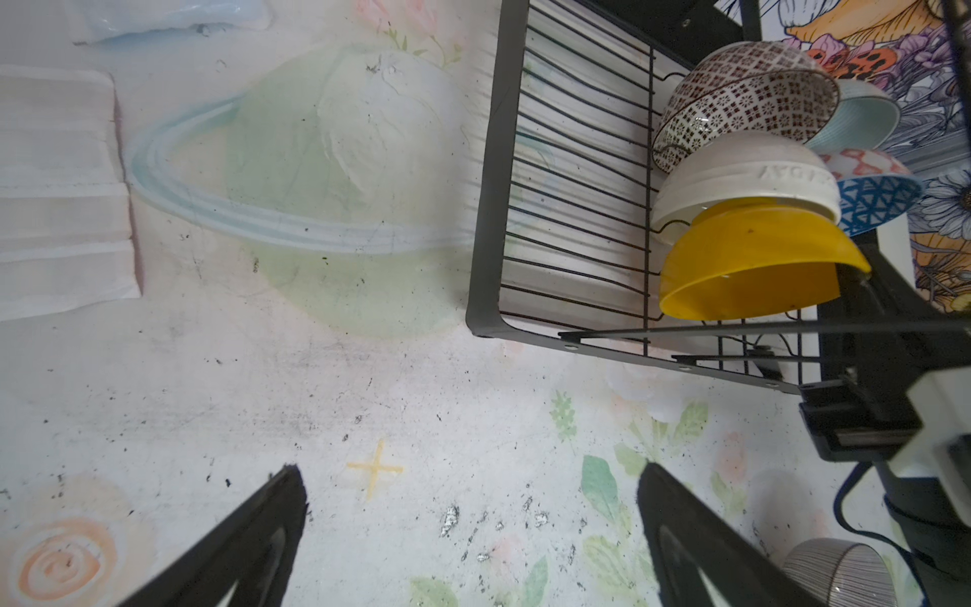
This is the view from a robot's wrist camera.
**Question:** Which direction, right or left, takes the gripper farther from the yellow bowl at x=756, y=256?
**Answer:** left

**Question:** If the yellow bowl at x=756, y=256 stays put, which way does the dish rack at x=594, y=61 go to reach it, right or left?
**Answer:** right

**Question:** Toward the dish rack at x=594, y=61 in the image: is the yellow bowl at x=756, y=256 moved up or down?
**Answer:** up

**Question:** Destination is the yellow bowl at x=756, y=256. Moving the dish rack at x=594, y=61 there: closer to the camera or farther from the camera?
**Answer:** closer

